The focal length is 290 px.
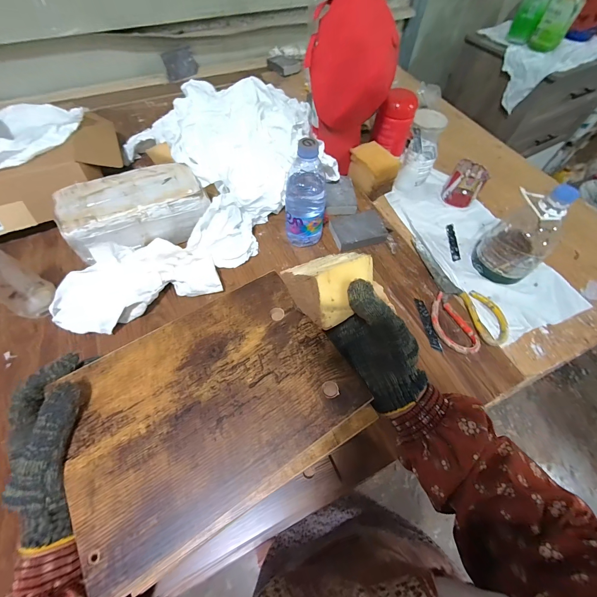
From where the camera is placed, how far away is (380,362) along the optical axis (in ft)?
0.856

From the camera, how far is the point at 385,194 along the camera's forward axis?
653 millimetres

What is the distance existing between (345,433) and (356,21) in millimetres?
560

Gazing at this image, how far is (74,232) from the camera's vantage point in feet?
1.497

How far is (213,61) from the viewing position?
974mm

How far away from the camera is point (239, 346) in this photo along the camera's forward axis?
0.955ft

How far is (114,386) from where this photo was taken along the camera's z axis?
268 millimetres

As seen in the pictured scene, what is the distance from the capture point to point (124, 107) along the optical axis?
0.808 metres

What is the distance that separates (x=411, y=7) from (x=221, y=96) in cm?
101.9

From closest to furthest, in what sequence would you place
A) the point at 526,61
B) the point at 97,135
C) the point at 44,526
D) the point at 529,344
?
the point at 44,526 < the point at 529,344 < the point at 97,135 < the point at 526,61

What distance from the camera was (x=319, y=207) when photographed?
492 millimetres

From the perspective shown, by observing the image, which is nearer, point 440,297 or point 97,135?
point 440,297

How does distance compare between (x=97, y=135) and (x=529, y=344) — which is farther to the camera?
(x=97, y=135)

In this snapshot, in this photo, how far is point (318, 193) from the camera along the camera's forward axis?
18.64 inches

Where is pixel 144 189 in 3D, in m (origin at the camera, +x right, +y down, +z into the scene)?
(-0.262, -0.185, 0.487)

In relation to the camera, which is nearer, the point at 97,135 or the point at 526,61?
the point at 97,135

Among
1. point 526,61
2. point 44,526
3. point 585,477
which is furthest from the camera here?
point 585,477

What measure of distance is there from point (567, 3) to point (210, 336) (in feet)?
4.864

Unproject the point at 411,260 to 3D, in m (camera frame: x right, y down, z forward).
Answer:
(0.222, -0.076, 0.561)

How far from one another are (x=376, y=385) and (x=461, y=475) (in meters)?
0.096

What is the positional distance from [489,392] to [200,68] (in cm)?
124.5

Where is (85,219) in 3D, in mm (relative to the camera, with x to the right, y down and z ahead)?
(-341, -127, 459)

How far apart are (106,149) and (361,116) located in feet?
1.756
